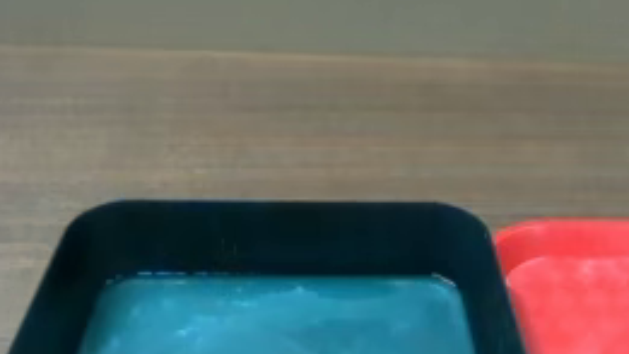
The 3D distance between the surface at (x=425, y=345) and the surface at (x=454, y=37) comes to 33.4 cm.
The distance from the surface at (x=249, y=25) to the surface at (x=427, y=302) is 31.9 cm.
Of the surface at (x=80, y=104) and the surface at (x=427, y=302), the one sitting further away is the surface at (x=80, y=104).
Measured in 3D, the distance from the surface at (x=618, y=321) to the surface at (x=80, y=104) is 36.5 cm.
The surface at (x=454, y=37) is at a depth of 61.3 cm.
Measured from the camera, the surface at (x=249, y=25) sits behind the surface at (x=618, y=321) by 25.7 cm.
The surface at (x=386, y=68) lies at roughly 59.2 cm from the camera.
